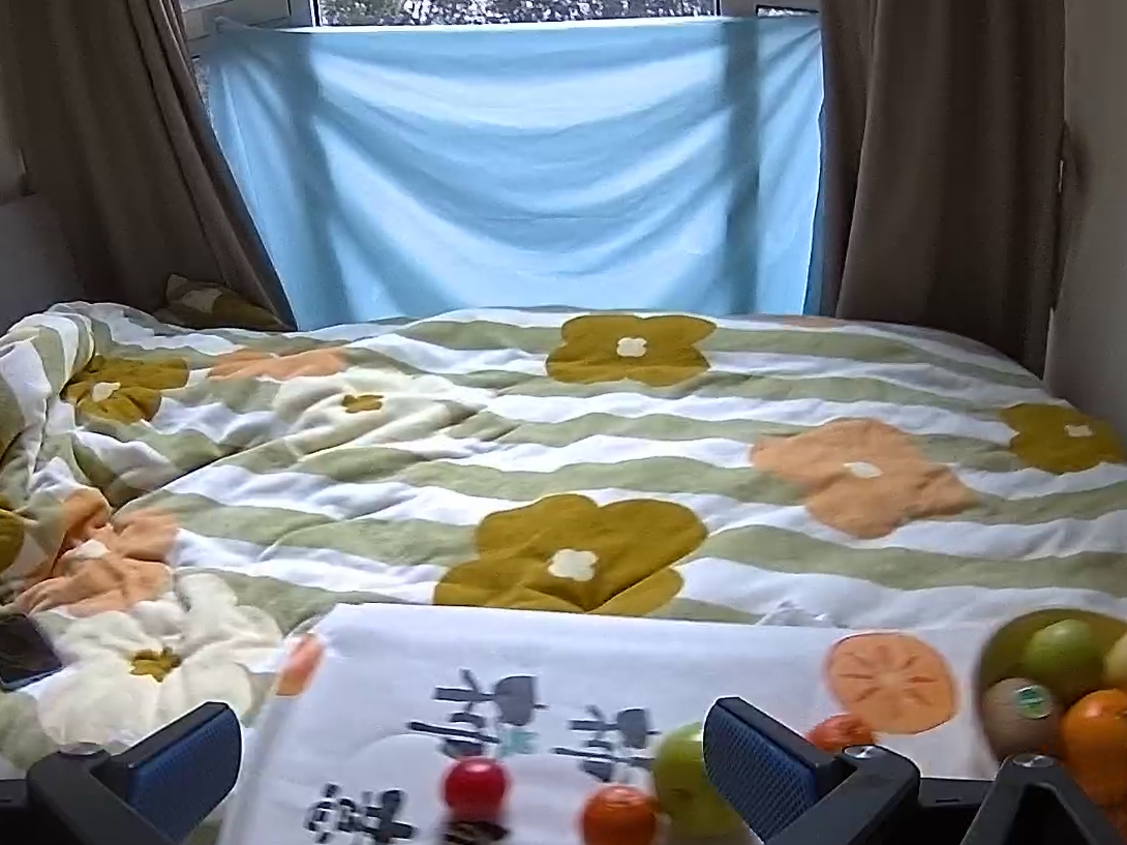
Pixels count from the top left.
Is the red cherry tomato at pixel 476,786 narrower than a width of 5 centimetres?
yes

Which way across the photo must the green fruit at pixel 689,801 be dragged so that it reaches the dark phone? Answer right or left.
left

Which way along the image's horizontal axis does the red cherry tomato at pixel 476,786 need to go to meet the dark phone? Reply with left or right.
left

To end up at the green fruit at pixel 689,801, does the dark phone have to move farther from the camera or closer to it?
closer

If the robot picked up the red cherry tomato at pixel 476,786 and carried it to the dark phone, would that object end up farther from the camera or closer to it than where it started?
farther

